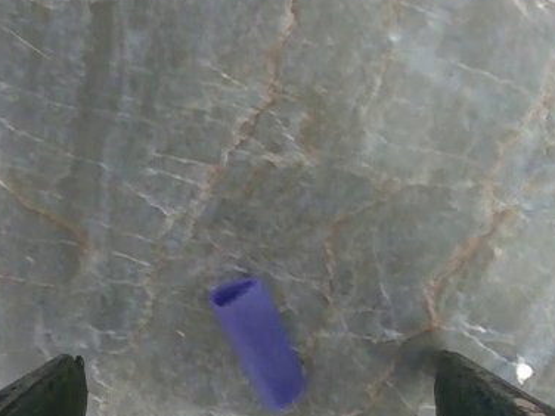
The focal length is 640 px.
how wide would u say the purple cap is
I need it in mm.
12 mm
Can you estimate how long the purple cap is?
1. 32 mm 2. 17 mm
1. 32 mm
